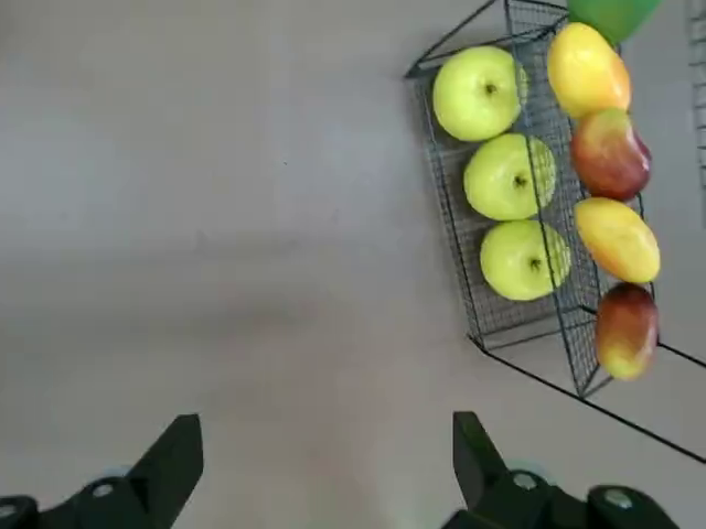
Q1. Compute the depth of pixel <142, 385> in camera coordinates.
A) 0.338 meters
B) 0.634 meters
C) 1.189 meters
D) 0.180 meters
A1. B

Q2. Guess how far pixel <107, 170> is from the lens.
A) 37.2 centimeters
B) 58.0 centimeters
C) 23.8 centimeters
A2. B

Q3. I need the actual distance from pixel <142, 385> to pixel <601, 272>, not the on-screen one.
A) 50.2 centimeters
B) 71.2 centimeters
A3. B

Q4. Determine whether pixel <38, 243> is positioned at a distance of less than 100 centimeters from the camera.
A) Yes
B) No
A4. A

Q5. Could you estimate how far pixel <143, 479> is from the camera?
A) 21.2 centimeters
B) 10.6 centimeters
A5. B

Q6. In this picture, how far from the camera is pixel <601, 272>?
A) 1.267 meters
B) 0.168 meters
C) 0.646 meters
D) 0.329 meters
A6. C

